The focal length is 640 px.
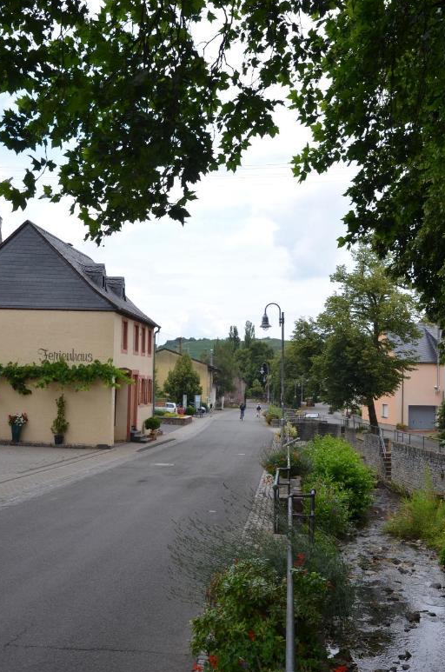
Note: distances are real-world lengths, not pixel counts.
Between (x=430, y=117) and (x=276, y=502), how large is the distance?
19.3ft

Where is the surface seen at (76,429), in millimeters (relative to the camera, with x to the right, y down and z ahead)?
(-6376, 4119, 27846)

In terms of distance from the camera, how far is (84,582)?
820 cm

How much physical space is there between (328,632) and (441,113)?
211 inches

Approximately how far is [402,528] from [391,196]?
8176 millimetres

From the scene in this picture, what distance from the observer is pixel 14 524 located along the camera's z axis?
38.5 feet

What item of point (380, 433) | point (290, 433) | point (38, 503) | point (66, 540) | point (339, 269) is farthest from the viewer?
point (339, 269)

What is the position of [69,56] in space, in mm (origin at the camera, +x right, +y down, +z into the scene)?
(-1259, -2296, 5293)

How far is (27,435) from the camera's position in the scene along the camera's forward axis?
27.9 meters

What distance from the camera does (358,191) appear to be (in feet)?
24.0

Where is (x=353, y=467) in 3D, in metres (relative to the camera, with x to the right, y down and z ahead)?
(3.29, 3.30, 15.85)

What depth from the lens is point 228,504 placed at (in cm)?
1384

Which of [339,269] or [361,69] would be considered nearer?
[361,69]

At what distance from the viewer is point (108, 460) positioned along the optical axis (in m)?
23.4

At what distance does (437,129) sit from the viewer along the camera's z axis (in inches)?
247

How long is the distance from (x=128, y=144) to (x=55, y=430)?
80.1 feet

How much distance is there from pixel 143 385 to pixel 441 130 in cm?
3043

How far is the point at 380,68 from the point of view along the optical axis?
628 cm

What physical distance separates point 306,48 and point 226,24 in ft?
3.60

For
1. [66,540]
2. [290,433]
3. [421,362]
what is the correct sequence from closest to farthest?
1. [66,540]
2. [290,433]
3. [421,362]

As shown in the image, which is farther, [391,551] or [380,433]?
[380,433]

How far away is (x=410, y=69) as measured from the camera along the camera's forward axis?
6.42m

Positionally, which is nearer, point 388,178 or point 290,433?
point 388,178
